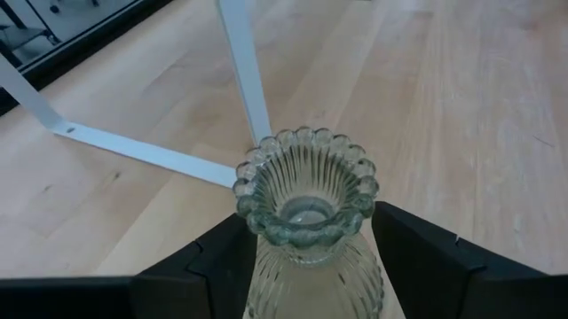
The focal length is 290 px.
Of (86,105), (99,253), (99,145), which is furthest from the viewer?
(86,105)

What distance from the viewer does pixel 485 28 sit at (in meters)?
0.28

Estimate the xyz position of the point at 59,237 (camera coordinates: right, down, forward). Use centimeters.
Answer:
(-13.8, 4.6, 17.4)

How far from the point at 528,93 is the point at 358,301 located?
0.718 ft

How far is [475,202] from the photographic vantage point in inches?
6.42

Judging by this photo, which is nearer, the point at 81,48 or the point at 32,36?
the point at 81,48

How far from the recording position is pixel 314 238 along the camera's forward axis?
0.241 feet

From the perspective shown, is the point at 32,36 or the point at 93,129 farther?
the point at 32,36

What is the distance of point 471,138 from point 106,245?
241 millimetres

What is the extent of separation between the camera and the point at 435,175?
177 millimetres

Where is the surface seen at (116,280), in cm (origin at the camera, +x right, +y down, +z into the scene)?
(-2.1, 1.5, 3.6)

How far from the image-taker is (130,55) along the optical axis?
319 mm

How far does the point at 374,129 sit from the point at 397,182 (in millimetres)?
48

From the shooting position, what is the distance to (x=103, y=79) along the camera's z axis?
0.29m

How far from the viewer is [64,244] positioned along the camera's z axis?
17.1cm

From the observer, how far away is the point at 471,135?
0.20 meters

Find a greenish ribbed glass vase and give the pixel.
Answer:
[306, 190]

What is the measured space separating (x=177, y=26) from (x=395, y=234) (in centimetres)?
37.1
